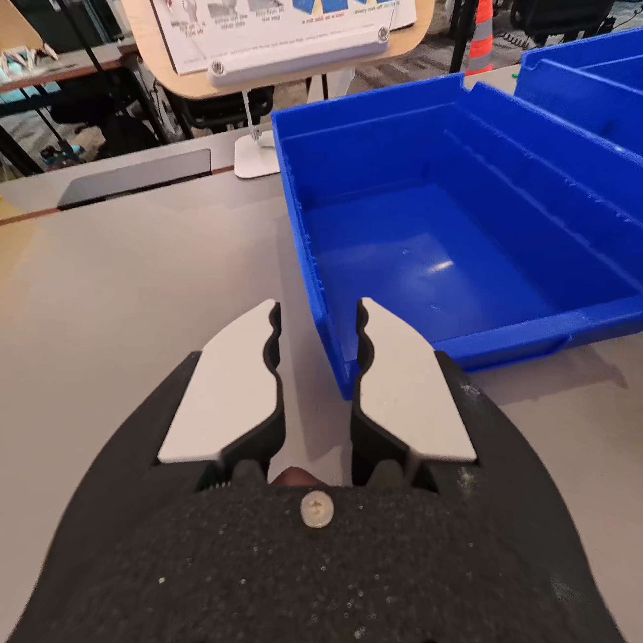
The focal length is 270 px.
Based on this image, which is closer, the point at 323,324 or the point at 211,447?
the point at 211,447

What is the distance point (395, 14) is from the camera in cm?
31.2

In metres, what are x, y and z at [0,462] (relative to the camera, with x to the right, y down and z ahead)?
(-0.243, 0.106, 0.204)

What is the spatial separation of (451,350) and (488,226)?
0.20 metres

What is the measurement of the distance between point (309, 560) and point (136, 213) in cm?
48.8

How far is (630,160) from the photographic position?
6.51 inches

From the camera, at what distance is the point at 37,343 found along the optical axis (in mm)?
269

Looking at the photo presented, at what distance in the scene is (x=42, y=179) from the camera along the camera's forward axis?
511 millimetres

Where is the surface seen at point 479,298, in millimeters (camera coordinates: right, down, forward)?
(139, -20, 237)

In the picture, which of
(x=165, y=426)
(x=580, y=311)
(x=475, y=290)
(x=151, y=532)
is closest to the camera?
(x=151, y=532)

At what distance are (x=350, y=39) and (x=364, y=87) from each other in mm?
3254

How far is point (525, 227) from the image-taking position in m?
0.24

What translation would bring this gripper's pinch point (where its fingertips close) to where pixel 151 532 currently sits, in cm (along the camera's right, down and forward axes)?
(-2.8, 4.5, -9.7)

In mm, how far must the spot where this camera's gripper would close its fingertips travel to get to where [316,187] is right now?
255

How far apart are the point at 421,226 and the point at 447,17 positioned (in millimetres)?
5919

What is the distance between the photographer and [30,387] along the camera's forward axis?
240 mm

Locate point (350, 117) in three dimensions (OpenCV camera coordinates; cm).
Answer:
(3.2, -22.3, 29.4)

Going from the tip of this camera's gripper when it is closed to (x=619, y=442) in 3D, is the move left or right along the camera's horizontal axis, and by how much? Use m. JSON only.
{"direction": "right", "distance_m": 0.185}

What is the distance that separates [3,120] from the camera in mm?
3458

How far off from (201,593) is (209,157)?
0.58 metres

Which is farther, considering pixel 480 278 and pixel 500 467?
pixel 480 278

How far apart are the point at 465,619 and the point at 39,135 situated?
4908 millimetres

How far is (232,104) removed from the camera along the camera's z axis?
4.828 feet

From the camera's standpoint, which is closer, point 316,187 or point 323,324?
point 323,324

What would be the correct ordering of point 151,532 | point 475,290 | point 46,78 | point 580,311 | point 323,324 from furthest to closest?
point 46,78
point 475,290
point 580,311
point 323,324
point 151,532

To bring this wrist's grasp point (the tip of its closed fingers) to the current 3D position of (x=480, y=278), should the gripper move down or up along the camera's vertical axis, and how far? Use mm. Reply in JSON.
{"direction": "up", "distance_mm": 31}

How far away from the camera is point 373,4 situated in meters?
0.31
